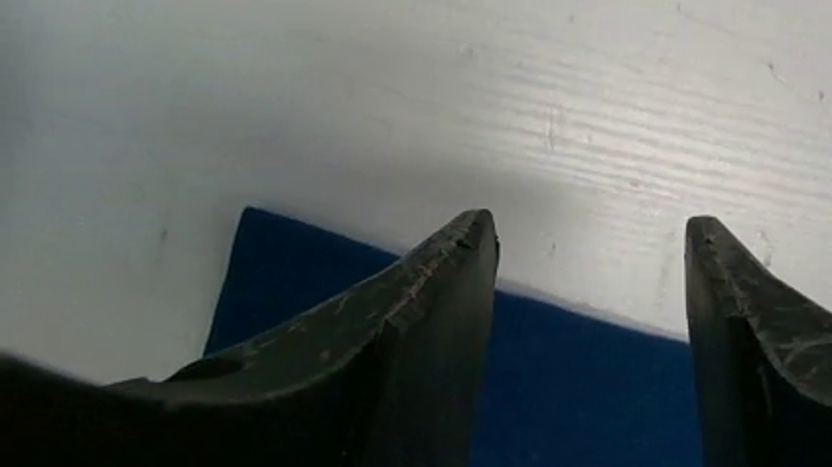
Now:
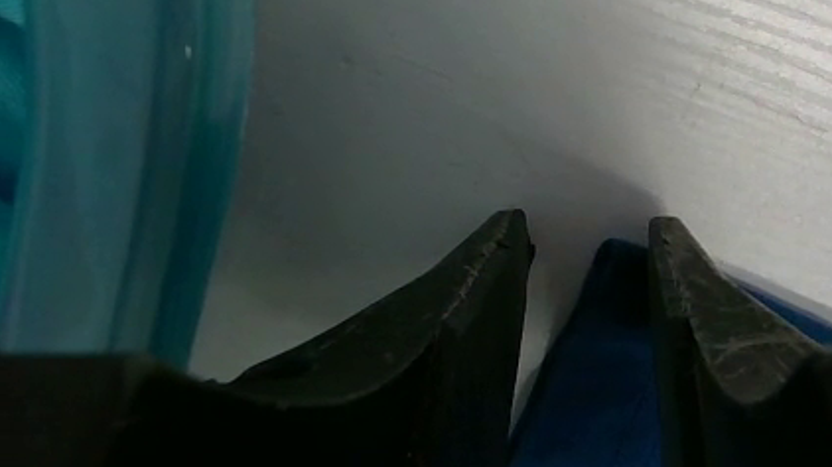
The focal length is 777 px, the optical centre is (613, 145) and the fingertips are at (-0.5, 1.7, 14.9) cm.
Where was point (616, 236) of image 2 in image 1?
[255, 205]
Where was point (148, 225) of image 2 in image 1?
out of view
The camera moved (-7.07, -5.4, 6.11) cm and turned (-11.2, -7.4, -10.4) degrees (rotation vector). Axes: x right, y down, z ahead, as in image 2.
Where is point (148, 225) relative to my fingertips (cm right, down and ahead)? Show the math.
Same point in image 1: out of view, so can't triangulate
Depth ≈ 14.7 cm
Right of the camera = (x − centre x) × depth / focal length = (148 − 613) × 14.7 / 777 = -8.8 cm
Down from the camera = (y − centre y) × depth / focal length = (225 − 145) × 14.7 / 777 = 1.5 cm
Offset = (right, down, depth) − fingertips = (-8.8, 1.5, 14.7) − (-0.5, 1.7, 14.9) = (-8.3, -0.2, -0.2) cm
Is that point where the fingertips would close? no
